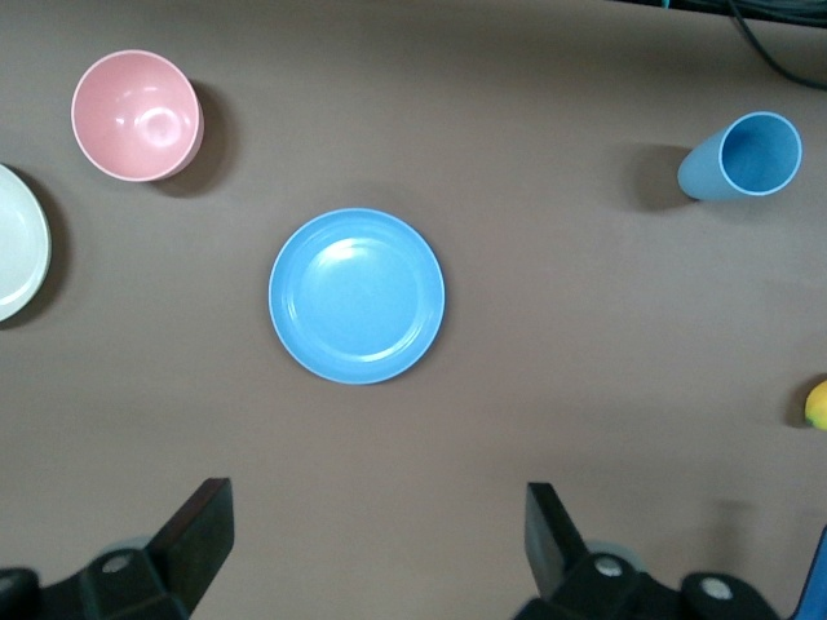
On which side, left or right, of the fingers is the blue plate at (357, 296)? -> The blue plate at (357, 296)? left.
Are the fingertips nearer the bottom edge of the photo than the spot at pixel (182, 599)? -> No.
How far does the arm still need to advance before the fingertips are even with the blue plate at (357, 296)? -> Roughly 421mm ahead of the tips.
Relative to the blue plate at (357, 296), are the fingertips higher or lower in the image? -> In the image, the fingertips appear lower than the blue plate at (357, 296).
